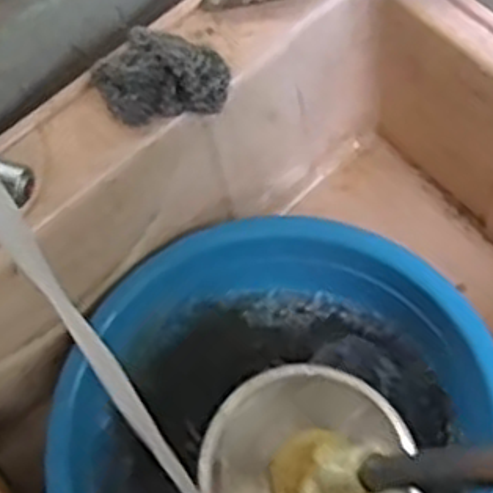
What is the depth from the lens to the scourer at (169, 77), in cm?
75.2
